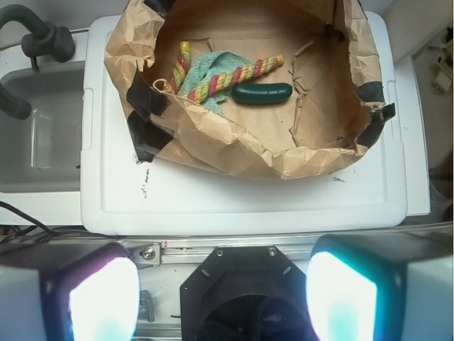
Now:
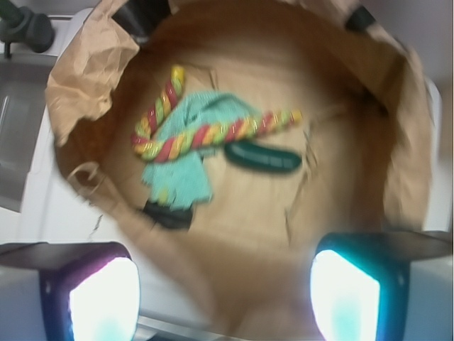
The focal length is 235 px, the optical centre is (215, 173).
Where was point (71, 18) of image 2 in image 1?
[88, 30]
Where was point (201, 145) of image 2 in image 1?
[215, 90]
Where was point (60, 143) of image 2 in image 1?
[128, 85]
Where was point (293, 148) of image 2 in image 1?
[283, 82]
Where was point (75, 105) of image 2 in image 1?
[131, 62]
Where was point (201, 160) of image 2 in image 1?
[217, 105]
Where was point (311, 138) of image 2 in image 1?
[294, 73]
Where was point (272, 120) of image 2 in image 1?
[262, 64]
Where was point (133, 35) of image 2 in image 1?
[159, 12]
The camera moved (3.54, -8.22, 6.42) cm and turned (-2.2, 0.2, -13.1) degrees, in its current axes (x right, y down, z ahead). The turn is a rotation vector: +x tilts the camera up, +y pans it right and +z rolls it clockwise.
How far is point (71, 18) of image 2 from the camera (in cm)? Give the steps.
Match in image 1: (88, 30)
Lens distortion: too large to triangulate
Depth ≈ 26.7 cm
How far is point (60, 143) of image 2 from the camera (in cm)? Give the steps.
Match in image 1: (128, 85)
Lens distortion: too large to triangulate
Depth ≈ 13.4 cm
